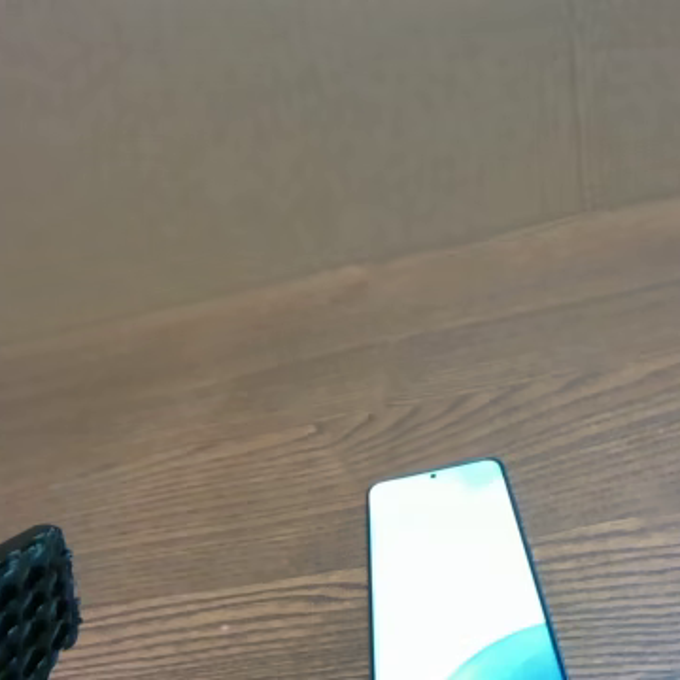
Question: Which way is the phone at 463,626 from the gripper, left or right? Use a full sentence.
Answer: From the hand's current position, the phone at 463,626 is to the right.

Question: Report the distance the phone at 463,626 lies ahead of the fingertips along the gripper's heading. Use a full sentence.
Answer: The remaining forward travel before the fingers are even with the phone at 463,626 is 10.4 cm.

